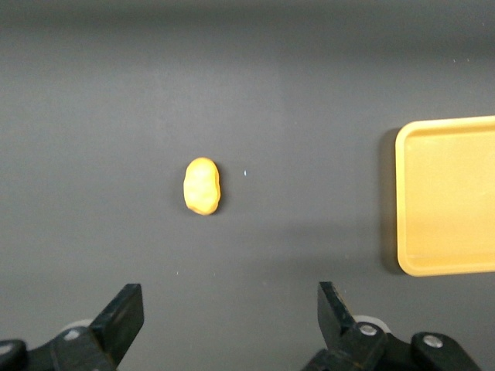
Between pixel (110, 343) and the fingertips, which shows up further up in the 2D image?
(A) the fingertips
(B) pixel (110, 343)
A

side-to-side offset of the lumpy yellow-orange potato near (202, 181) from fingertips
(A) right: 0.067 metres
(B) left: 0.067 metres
B

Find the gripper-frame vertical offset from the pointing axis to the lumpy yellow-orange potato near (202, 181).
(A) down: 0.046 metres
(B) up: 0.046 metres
B

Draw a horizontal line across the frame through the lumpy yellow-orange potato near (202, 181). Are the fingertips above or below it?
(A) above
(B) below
B

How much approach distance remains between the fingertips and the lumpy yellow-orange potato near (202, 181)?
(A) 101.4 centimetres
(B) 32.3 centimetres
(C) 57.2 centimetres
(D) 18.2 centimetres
B

